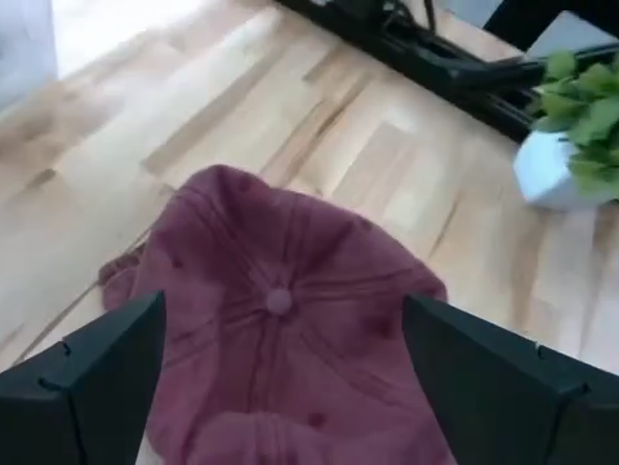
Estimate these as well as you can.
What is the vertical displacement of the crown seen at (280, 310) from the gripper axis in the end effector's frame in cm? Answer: down 7.5 centimeters
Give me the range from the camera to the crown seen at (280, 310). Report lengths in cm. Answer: 25.7 centimeters
